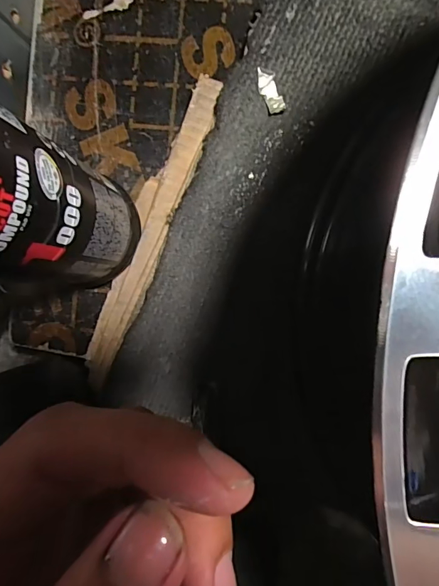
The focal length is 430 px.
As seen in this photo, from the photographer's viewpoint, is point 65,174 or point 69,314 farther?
point 69,314

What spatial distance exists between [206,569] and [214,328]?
8.45 inches

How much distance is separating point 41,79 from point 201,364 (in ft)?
0.826

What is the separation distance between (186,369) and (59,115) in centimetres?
21.8

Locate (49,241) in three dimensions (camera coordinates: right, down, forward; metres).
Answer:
(-0.078, -0.023, 0.195)

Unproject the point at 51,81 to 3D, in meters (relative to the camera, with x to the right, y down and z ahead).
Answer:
(-0.130, -0.164, 0.330)

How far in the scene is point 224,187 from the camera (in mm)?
300

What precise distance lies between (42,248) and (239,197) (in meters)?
0.149

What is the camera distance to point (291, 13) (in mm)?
296

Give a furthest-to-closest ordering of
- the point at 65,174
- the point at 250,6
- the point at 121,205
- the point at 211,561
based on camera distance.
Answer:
the point at 250,6 > the point at 121,205 > the point at 65,174 > the point at 211,561

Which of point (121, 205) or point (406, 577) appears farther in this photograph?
point (121, 205)

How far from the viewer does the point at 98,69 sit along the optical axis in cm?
32.6

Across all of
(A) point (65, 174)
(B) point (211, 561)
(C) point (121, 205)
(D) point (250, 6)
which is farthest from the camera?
(D) point (250, 6)

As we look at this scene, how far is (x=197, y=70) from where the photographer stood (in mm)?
319

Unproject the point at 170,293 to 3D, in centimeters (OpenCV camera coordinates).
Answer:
(-3.5, 0.1, 30.6)

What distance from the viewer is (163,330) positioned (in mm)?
308

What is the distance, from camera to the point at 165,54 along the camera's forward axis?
32.0 centimetres

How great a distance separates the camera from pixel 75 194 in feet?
0.682

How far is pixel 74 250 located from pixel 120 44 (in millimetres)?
194

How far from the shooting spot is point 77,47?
1.074 ft

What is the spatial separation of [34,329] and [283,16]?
11.60 inches

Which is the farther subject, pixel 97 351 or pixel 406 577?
pixel 97 351

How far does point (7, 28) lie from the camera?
381 mm
